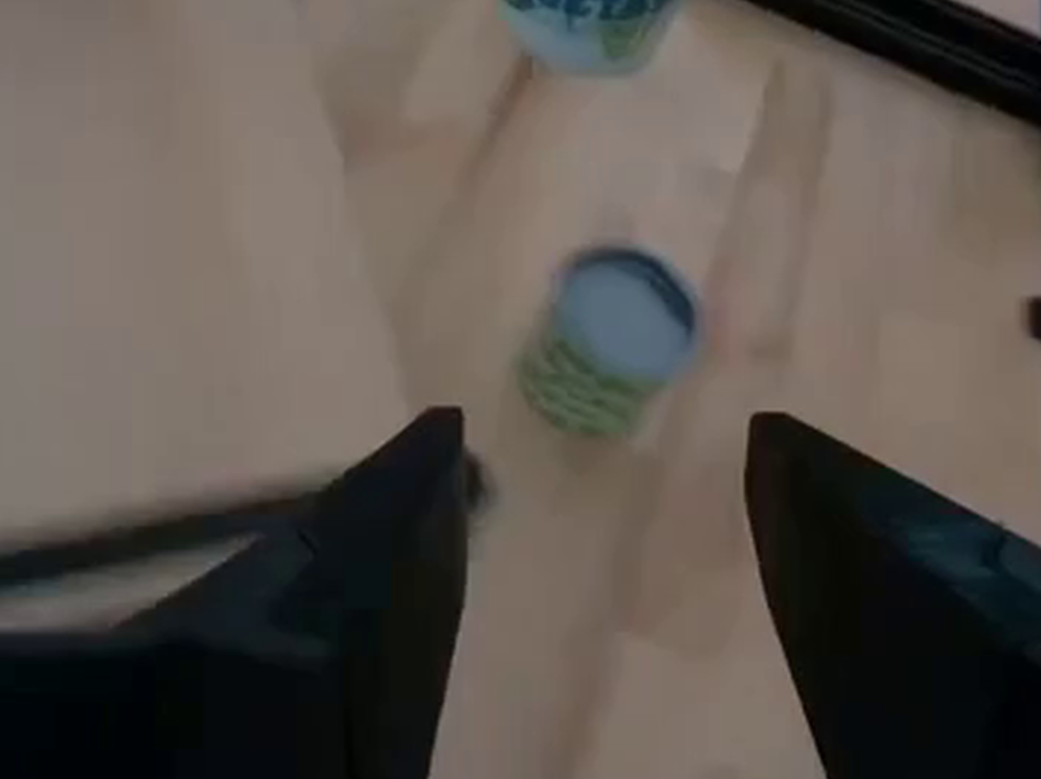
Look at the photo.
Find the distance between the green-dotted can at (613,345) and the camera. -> 38.4 cm
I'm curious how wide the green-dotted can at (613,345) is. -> 5.6 cm
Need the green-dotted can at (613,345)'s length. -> 8.2 cm
